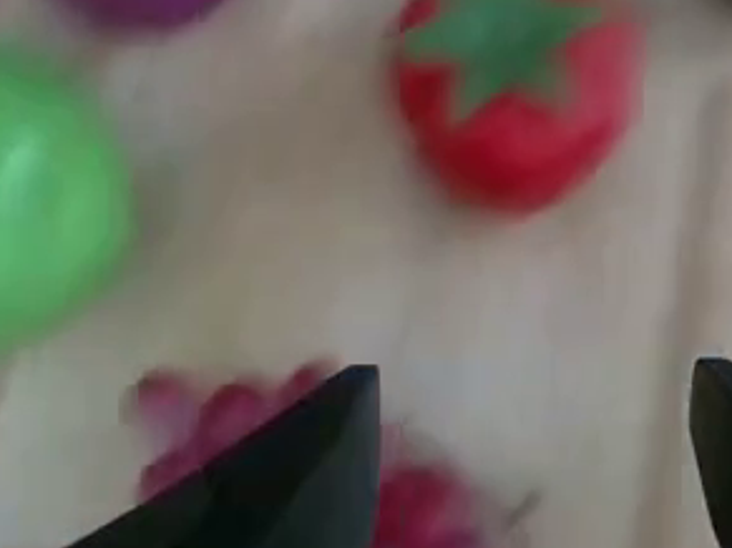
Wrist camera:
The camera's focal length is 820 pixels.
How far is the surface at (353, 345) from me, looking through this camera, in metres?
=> Somewhere near 0.234 metres.
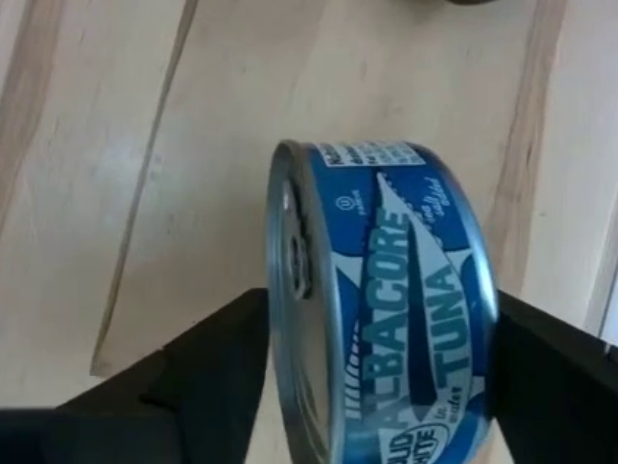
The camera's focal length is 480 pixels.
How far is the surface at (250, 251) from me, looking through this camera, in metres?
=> Somewhere near 0.161 metres.
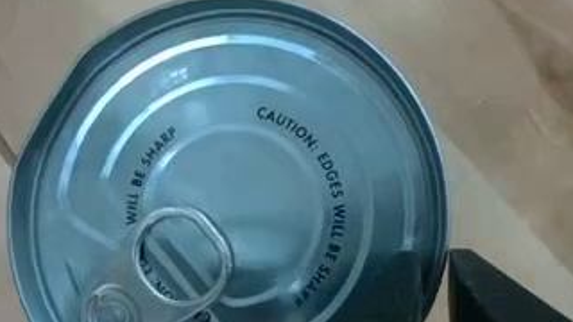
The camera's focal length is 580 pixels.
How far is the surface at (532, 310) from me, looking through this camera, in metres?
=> Somewhere near 0.074 metres.
